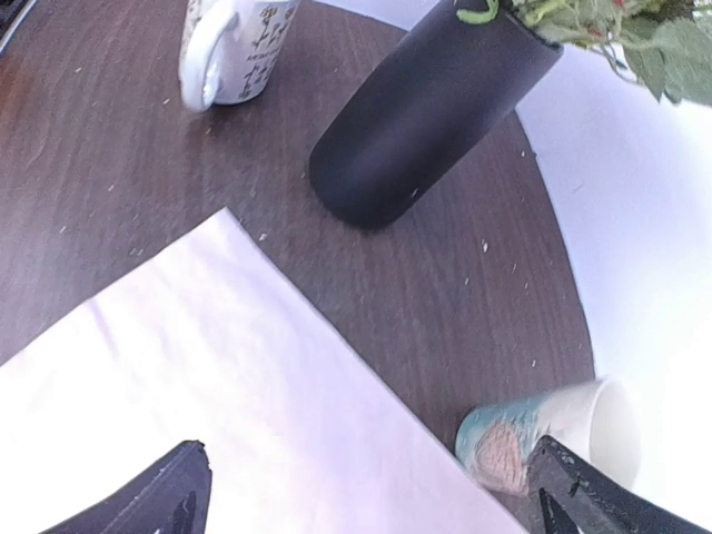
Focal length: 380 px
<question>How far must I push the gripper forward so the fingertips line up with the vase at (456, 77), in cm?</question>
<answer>15.3</answer>
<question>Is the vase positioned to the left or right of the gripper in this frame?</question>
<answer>right</answer>
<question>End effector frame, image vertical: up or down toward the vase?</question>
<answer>up</answer>
